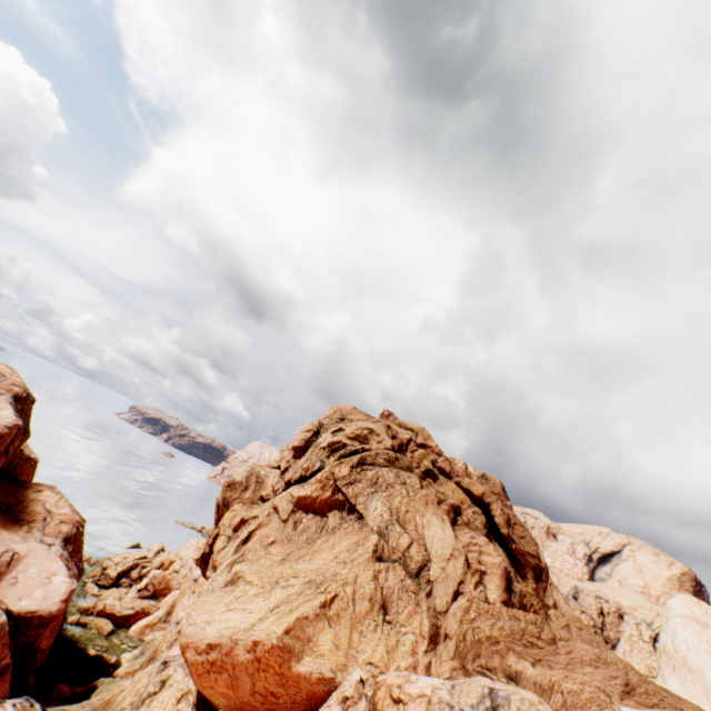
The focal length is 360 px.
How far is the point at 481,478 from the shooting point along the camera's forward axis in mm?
48000

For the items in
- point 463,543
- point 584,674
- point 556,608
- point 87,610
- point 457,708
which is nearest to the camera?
point 457,708

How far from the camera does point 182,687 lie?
2412 cm

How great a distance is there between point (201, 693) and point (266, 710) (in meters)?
5.29

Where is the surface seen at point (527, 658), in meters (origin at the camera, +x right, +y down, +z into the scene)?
(10.80, 19.05, 22.38)

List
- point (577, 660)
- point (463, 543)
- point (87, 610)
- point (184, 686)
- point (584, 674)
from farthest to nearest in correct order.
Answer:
point (87, 610), point (463, 543), point (184, 686), point (577, 660), point (584, 674)

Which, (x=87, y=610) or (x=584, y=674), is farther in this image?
(x=87, y=610)

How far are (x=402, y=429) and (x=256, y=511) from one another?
18.7 metres

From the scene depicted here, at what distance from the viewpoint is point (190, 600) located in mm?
42750

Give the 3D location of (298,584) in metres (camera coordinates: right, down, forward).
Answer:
(-4.23, 16.96, 26.28)

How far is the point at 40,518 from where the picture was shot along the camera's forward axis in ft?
107

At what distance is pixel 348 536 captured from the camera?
1174 inches

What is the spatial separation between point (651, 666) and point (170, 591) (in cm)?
6162

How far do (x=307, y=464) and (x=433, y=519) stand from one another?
12.8m

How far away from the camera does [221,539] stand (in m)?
33.1

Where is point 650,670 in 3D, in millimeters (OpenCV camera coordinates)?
(31839, 33998, 38375)

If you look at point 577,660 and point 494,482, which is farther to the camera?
point 494,482

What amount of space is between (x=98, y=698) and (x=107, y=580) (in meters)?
33.2

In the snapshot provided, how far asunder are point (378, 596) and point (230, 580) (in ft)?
37.2

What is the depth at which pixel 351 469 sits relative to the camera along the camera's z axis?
111 feet

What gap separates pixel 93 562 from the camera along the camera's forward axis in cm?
5906

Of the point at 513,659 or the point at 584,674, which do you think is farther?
the point at 513,659

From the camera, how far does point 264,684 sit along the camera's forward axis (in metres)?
22.3
